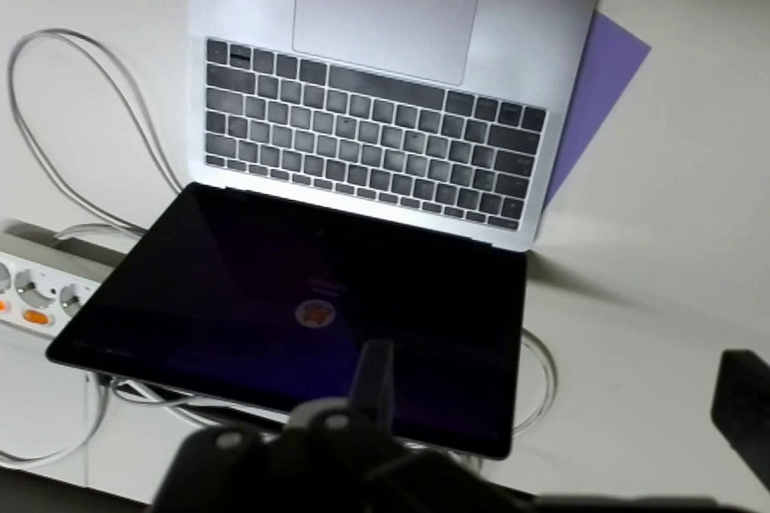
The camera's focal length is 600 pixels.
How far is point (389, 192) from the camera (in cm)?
51.8
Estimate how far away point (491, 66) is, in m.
0.470
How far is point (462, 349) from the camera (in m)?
0.437
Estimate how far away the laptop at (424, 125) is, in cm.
50.3
